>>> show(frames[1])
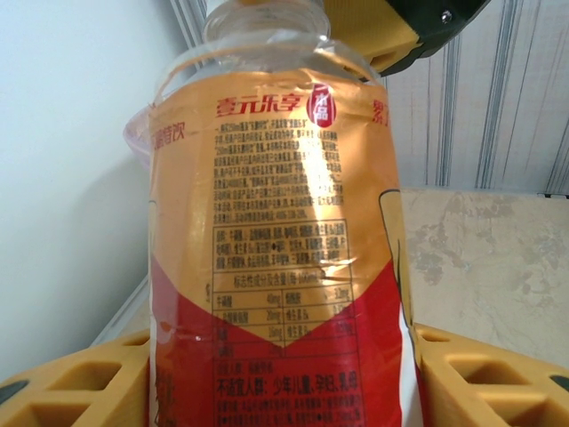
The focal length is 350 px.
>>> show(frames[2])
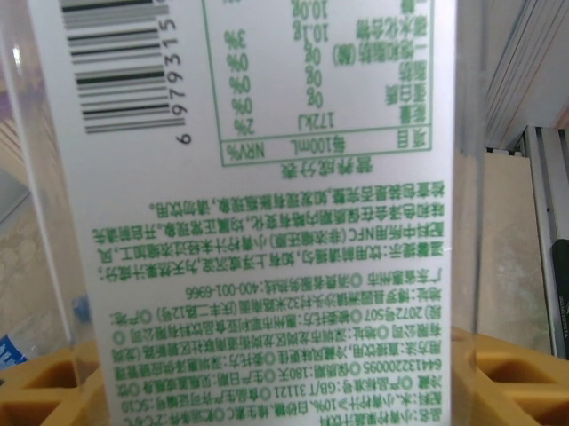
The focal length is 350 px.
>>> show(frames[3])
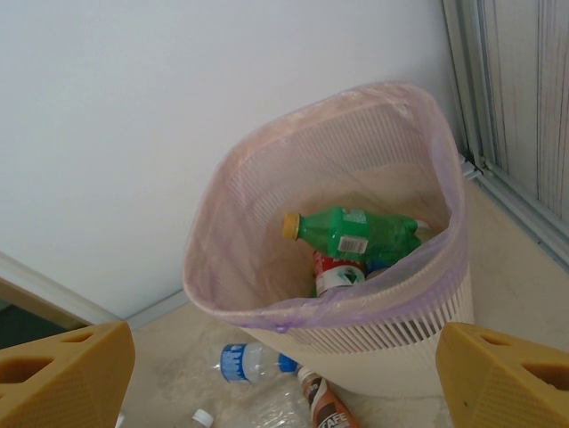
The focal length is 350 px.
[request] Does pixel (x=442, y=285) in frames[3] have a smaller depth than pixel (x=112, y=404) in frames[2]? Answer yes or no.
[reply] No
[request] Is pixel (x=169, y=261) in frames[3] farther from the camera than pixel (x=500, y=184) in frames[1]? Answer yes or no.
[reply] Yes
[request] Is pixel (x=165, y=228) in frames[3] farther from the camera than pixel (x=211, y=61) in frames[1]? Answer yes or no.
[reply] Yes
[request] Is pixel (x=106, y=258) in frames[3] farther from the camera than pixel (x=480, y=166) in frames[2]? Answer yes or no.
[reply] Yes
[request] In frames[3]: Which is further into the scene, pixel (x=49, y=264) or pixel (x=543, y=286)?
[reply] Pixel (x=49, y=264)
